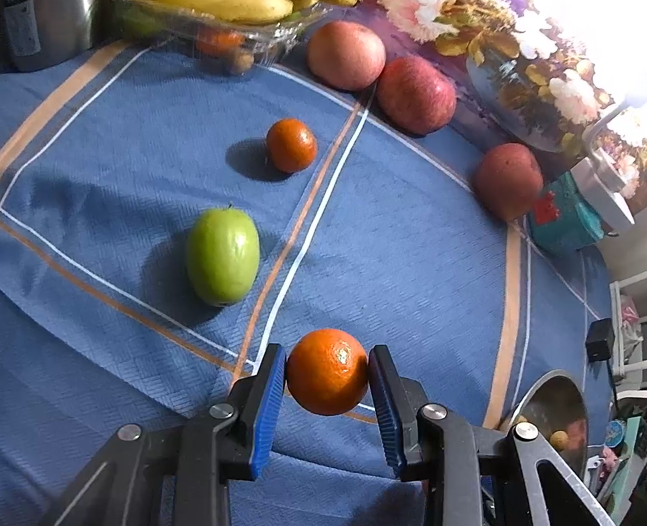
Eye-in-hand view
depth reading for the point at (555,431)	25.0 cm
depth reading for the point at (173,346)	14.7 cm
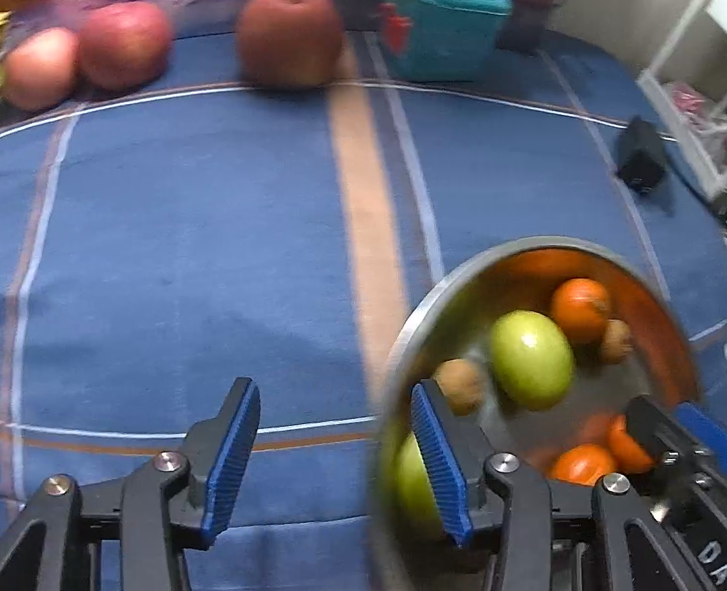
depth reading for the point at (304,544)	15.1 cm
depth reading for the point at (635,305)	20.8 cm
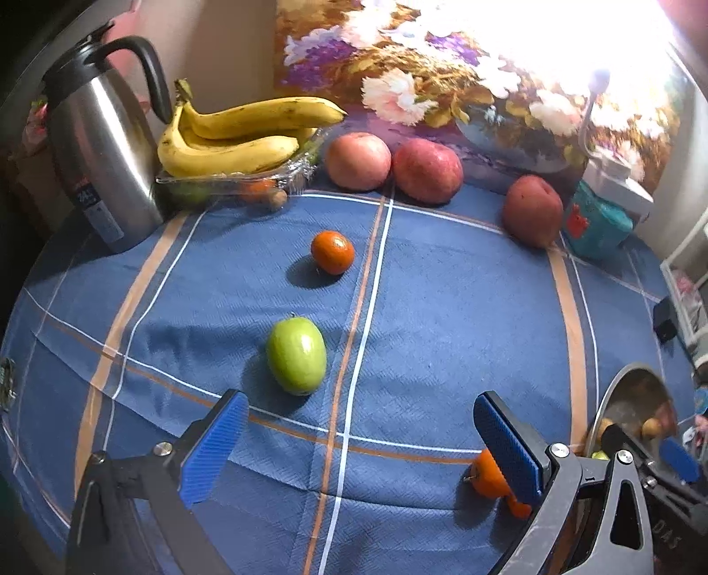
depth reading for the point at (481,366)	19.2 cm
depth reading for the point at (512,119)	22.6 cm
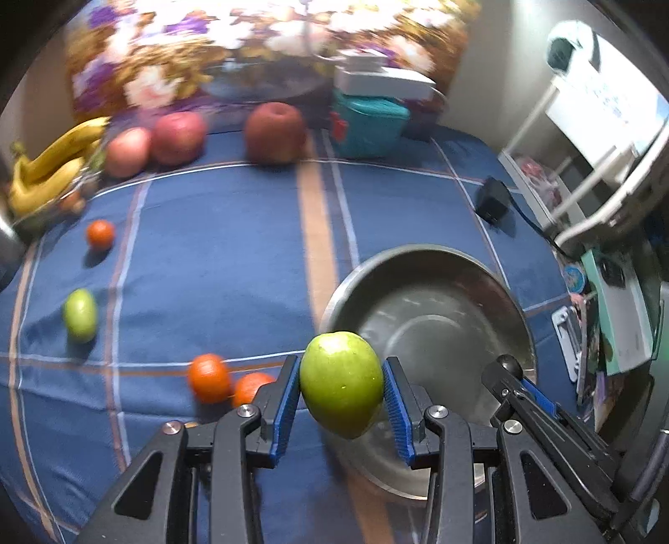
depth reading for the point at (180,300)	19.5 cm
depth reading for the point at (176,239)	21.4 cm
